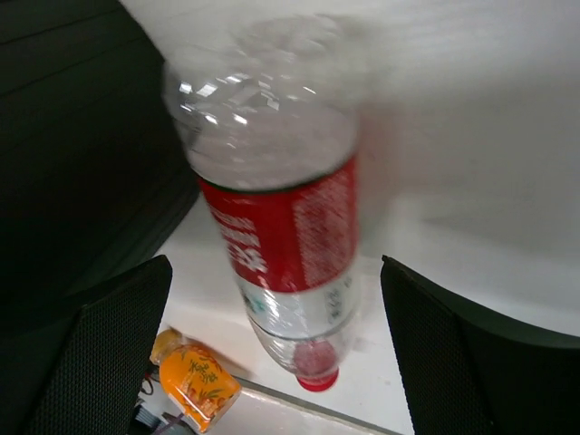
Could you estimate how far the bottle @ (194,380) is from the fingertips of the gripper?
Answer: I'd put it at 0.307 m.
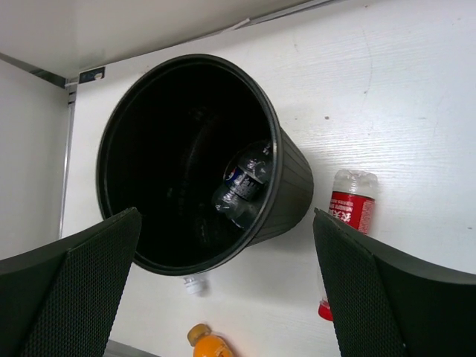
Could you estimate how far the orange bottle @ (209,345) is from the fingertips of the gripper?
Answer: I'd put it at 0.449 m.
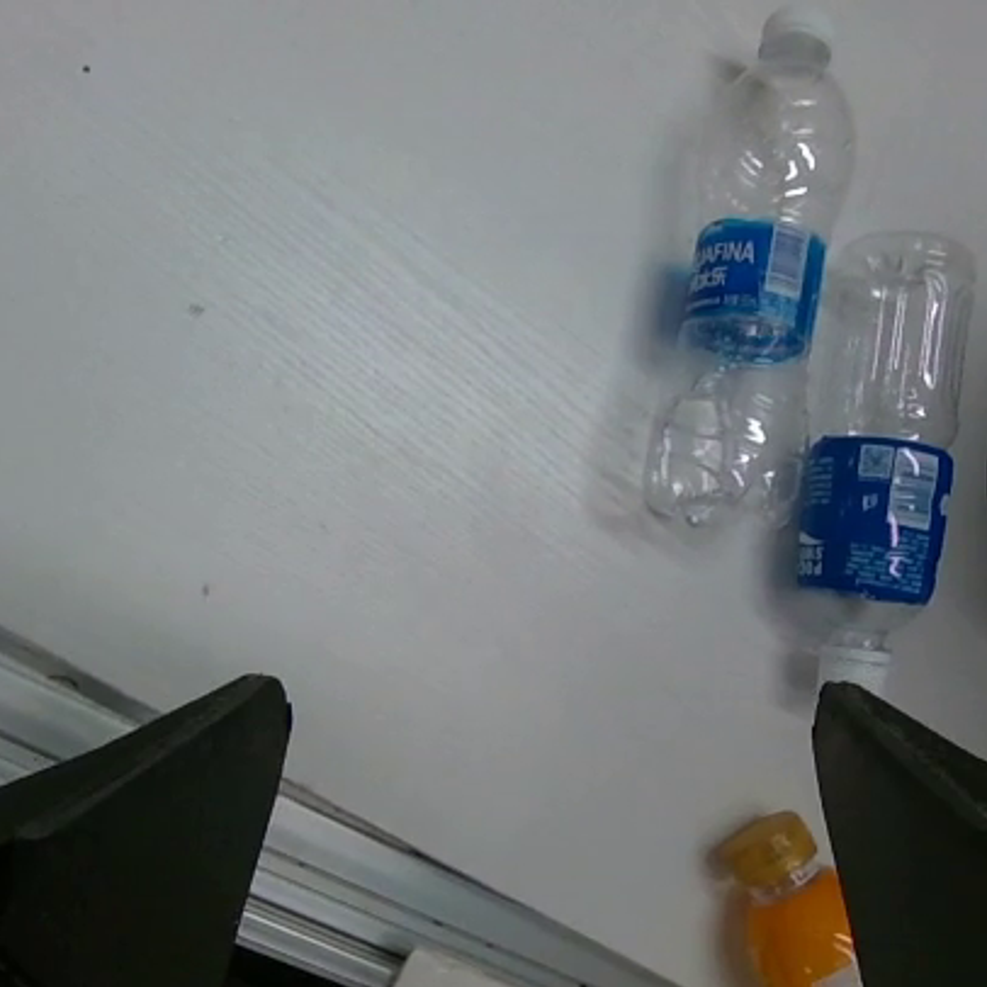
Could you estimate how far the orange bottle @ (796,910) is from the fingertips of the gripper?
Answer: I'd put it at 0.302 m.
